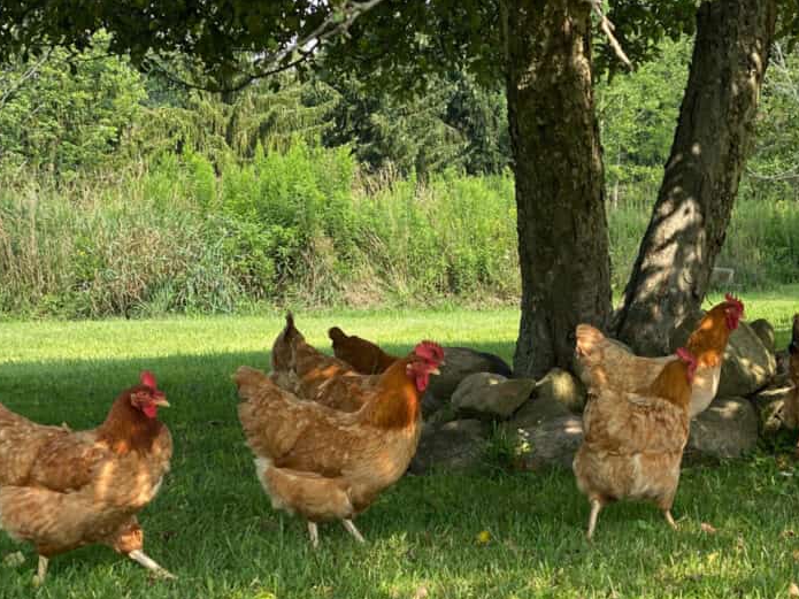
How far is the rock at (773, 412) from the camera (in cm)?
762.1
